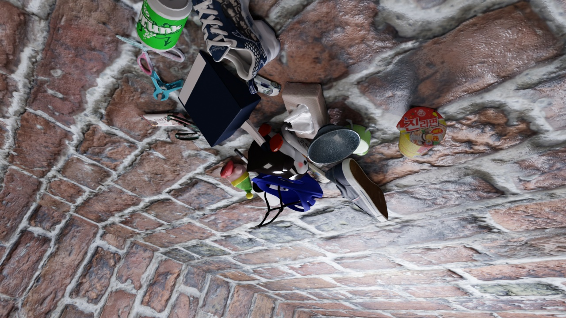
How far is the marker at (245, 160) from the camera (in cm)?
135.4
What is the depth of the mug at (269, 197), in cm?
141.1
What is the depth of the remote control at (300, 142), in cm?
112.3
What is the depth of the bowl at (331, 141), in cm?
100.9
